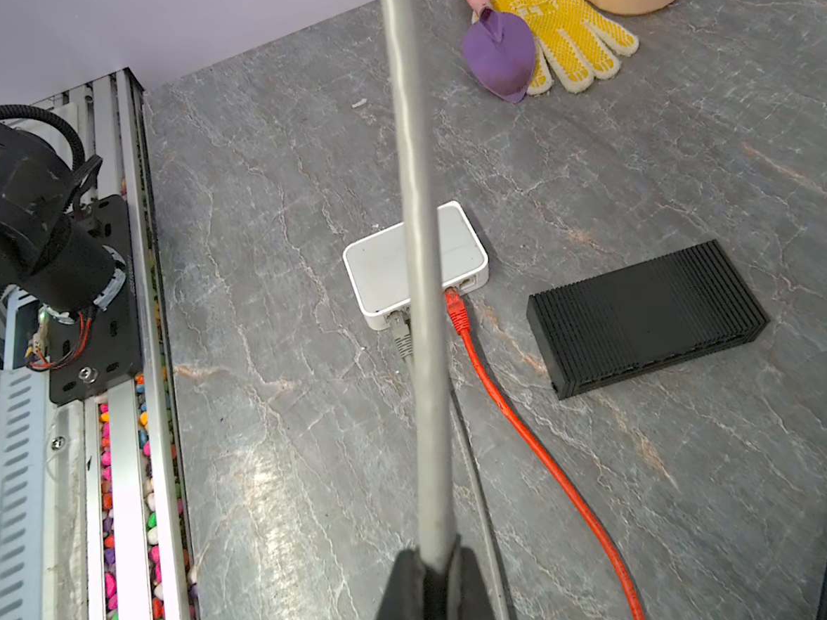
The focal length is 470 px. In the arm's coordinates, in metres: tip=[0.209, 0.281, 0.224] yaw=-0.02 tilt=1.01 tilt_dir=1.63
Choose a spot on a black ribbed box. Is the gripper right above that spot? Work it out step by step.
Black ribbed box: at (621, 324)
Going straight down, the gripper lands at: (471, 597)
Offset right in the picture ≈ 0.109 m
Offset up in the picture ≈ 0.146 m
Picture right, in the arm's axes = (cos(yaw), sin(yaw)) = (cos(-0.02), sin(-0.02)) = (1.000, -0.020)
Picture up, in the arm's axes = (-sin(yaw), cos(yaw)) = (0.020, 1.000)
Move = offset right × picture right + offset up × picture up = 0.109 × (1.000, -0.020) + 0.146 × (0.020, 1.000) = (0.112, 0.144) m
Goal = tip + move = (0.209, 0.281) + (0.112, 0.144) = (0.321, 0.425) m
Length of the move = √(0.112² + 0.144²) = 0.182 m
Lined up (within 0.02 m)? 0.182 ≥ 0.02, so no
